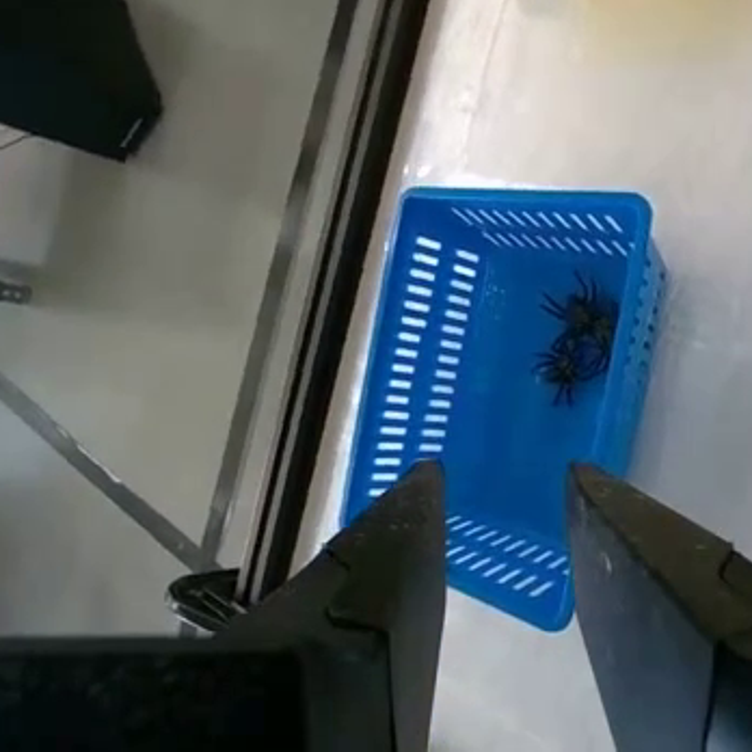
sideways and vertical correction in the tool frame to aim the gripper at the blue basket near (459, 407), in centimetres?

The gripper should go 0.3 centimetres to the left and 7.5 centimetres down.

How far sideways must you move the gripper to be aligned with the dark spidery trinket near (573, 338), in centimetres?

It comes to 4.5 centimetres to the right.

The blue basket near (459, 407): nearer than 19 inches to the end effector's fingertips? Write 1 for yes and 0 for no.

1

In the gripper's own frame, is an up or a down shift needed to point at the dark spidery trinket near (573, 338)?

You'd move down.

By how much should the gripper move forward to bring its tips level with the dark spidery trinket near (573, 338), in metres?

That'd be 0.190 metres.

